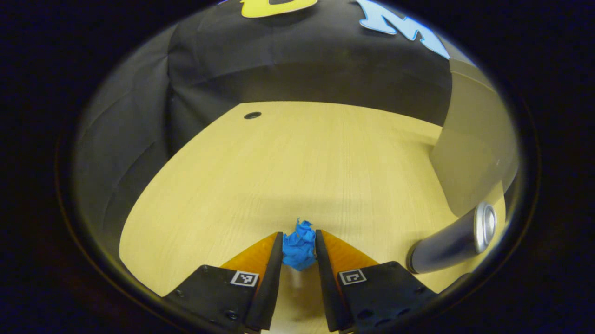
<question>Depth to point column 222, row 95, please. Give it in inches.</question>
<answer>17.9 in or so.</answer>
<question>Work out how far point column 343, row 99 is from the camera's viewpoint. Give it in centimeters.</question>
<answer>Approximately 40.0 cm.</answer>
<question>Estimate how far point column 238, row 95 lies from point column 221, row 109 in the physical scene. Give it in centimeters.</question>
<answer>Estimated: 11.6 cm.</answer>
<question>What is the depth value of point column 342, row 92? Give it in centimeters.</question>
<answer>It's 38.3 cm away.</answer>
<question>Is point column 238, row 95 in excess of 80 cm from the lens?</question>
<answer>no</answer>
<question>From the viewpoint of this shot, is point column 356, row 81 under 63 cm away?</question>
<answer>yes</answer>
